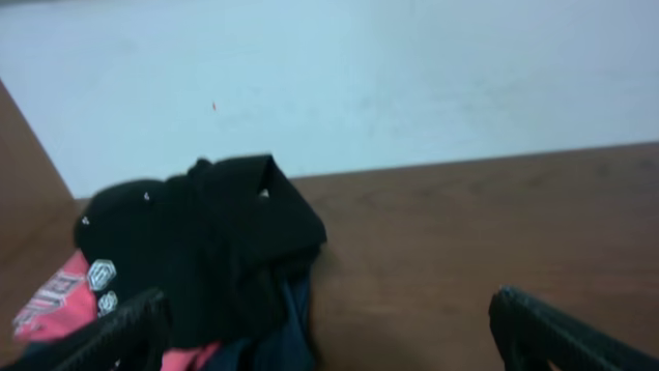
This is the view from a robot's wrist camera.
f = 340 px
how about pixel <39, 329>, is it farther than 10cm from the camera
yes
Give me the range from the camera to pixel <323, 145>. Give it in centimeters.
65.6cm from the camera.
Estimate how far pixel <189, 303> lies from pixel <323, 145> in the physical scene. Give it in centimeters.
Close to 43.4cm.
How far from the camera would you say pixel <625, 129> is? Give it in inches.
It's 25.5in away.
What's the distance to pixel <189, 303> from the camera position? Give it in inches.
Its depth is about 10.7in.
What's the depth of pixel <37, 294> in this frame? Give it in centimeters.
Roughly 30.6cm.
